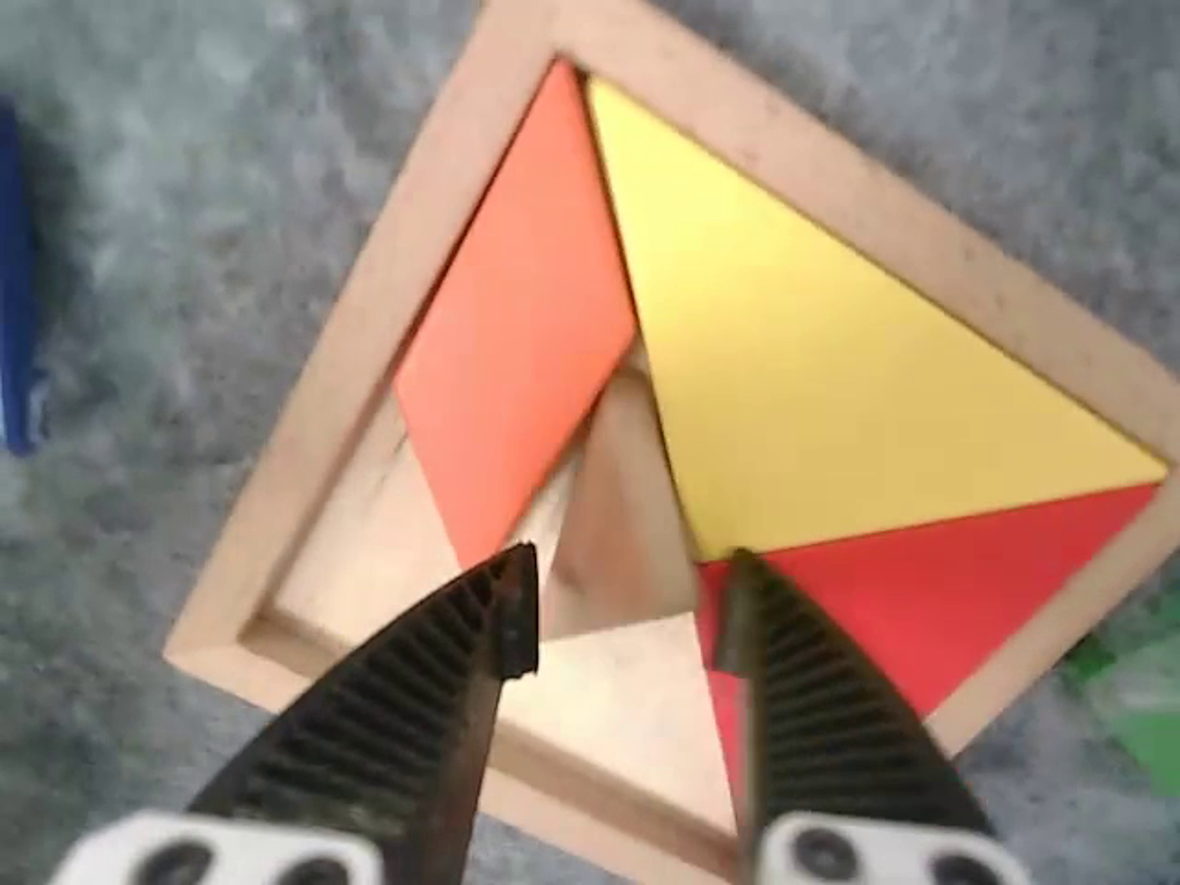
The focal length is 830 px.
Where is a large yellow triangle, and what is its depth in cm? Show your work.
Location: (834, 410)
Endpoints: (698, 543), (882, 270)
Size in pixels = √((882 - 698)² + (543 - 270)²) = 329 px
Real size ≈ 4.7 cm
Depth = focal length × real size / size in pixels = 830 × 4.7 / 329 = 11.9 cm
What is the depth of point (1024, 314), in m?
0.112
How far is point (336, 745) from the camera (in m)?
0.087
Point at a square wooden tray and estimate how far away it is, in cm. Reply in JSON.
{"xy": [260, 631], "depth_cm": 14.2}
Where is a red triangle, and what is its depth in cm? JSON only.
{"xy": [932, 598], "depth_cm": 12.8}
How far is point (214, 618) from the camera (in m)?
0.138
